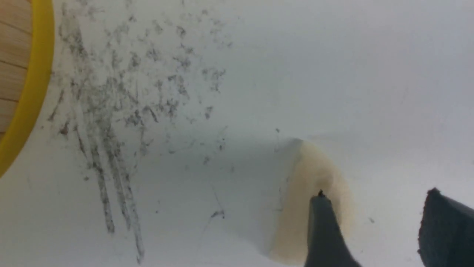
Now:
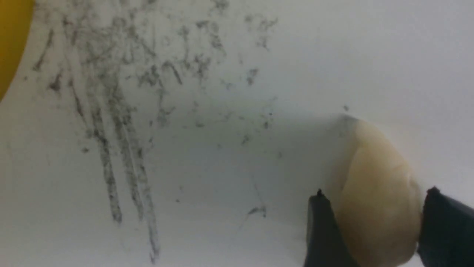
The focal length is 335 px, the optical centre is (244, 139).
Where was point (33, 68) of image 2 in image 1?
[48, 119]
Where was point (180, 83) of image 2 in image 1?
[156, 122]
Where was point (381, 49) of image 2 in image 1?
[299, 86]
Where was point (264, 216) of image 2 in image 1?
[223, 218]
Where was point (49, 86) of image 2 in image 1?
[60, 131]
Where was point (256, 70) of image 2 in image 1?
[211, 107]
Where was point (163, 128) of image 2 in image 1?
[144, 156]
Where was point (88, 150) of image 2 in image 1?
[88, 178]
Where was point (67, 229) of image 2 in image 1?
[72, 243]
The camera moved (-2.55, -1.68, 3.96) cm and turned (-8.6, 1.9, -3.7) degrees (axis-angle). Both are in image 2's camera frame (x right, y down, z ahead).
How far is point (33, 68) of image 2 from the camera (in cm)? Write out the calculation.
Same point in image 1: (48, 119)
Lens distortion: small
With the camera's turn undone = (48, 119) rotated by (8.6, -1.9, 3.7) degrees = (31, 53)
Shift in y = 53 - 68 = -15 px
Pixels from centre = 53 - 139 = -86 px
Depth = (focal length * move down - pixels from centre * move ahead) / shift = (335 * (-1.68) - (-86) * 3.96) / (-15) = (-562.8 - (-340.56)) / (-15) = -222.24 / (-15) = 14.8 cm
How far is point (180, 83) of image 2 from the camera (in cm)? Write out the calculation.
Same point in image 1: (156, 122)
Lens distortion: small
With the camera's turn undone = (156, 122) rotated by (8.6, -1.9, 3.7) degrees = (145, 64)
Shift in x = 145 - 180 = -35 px
Pixels from centre = 145 - 244 = -99 px
Depth = (focal length * move right - pixels from centre * move ahead) / shift = (335 * (-2.55) - (-99) * 3.96) / (-35) = (-854.25 - (-392.04)) / (-35) = -462.21 / (-35) = 13.2 cm
